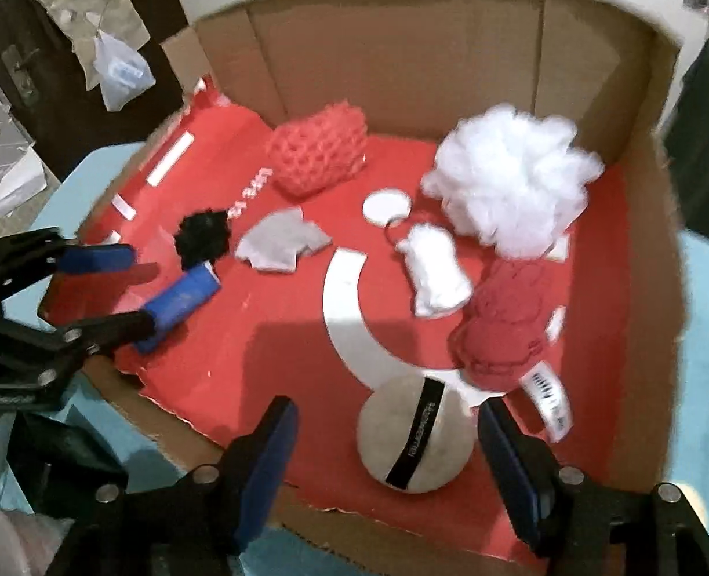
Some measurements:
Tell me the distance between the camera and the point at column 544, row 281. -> 15 cm
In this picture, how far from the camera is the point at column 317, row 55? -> 23 cm
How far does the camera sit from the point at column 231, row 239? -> 25 cm
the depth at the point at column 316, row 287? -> 21 cm
